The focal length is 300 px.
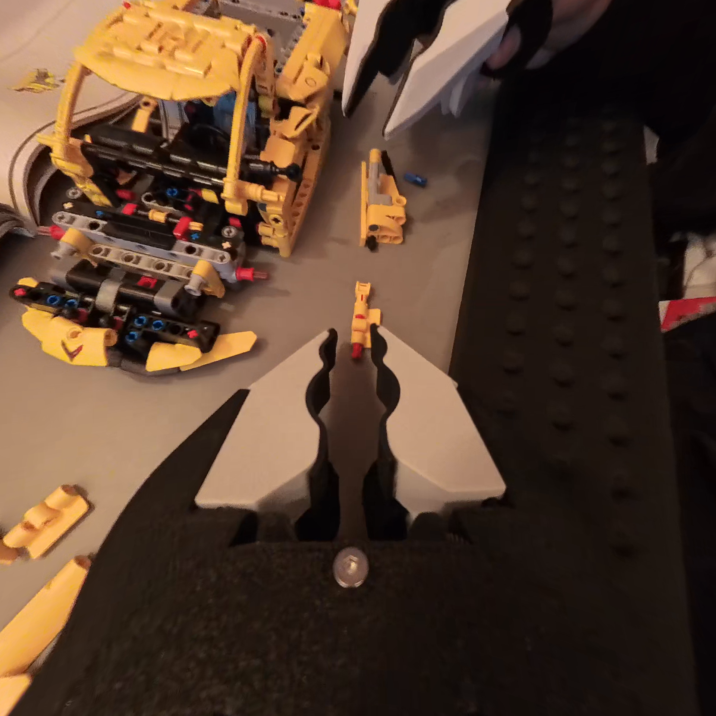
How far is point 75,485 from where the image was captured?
0.433 feet

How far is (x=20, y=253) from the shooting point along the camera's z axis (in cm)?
16.7

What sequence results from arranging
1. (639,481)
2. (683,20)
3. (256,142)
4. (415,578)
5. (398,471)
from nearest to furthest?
(415,578) → (398,471) → (639,481) → (256,142) → (683,20)

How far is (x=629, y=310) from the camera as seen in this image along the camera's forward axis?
15.7cm

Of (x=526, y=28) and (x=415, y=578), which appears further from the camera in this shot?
(x=526, y=28)

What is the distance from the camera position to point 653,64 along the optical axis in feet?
0.765

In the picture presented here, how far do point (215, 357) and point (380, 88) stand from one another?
0.833 feet

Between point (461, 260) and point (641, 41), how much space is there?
0.762 feet

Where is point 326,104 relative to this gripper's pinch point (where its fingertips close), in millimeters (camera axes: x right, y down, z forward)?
(-19, -139, 29)

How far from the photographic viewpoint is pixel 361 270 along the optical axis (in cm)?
18.3

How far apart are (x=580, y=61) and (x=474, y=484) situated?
37.0 centimetres

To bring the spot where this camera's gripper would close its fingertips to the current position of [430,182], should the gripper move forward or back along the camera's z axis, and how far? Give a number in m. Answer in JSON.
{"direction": "forward", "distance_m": 0.061}

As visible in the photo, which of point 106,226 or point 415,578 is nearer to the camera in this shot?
point 415,578

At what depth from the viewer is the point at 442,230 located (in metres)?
0.199

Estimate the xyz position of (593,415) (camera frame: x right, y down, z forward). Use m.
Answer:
(0.107, 0.026, 0.137)

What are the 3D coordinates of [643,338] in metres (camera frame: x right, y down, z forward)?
(0.143, -0.010, 0.151)

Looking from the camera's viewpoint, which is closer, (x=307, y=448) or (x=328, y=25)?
(x=307, y=448)

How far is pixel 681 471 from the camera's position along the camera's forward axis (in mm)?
157

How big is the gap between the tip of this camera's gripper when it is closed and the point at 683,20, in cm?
32.5

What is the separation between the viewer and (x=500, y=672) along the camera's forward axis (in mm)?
40

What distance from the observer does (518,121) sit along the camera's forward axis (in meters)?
0.218

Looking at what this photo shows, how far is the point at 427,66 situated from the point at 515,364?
0.140m

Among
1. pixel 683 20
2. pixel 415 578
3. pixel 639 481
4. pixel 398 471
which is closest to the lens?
pixel 415 578

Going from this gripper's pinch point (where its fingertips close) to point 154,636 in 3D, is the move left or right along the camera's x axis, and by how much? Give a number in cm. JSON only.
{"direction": "left", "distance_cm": 2.9}

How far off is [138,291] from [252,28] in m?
0.138

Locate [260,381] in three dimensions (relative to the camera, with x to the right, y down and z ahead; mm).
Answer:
(-31, 8, 97)

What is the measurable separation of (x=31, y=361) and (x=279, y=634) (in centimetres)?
18.6
